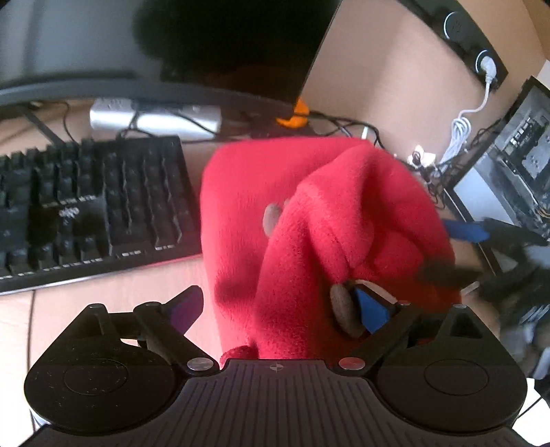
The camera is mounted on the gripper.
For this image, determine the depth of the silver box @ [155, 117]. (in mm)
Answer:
266 mm
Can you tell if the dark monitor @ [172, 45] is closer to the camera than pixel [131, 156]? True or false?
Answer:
true
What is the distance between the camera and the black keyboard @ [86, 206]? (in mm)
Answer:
159 mm
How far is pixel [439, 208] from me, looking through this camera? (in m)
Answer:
0.483 m
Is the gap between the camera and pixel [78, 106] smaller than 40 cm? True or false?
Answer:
true
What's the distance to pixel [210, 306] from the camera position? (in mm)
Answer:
182 mm
